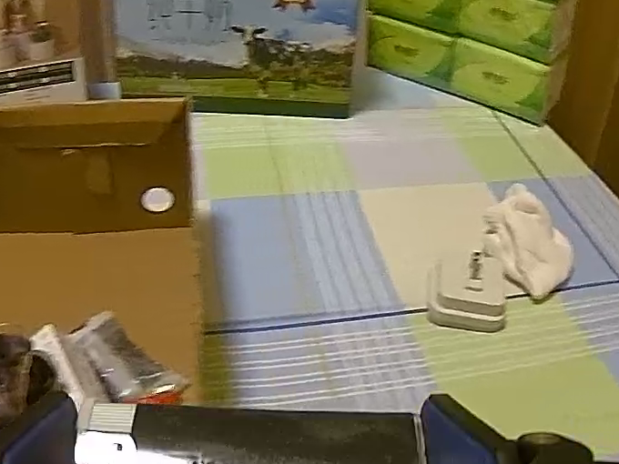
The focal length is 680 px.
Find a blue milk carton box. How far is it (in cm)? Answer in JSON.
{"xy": [238, 22], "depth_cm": 73.0}
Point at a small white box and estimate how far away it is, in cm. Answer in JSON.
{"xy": [19, 31], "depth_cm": 65.5}
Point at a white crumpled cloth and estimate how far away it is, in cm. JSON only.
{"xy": [533, 245], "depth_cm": 55.5}
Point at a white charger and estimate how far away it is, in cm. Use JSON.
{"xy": [467, 292], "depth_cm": 51.5}
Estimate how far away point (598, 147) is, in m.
1.069
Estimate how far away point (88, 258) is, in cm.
57.8
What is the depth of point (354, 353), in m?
0.500
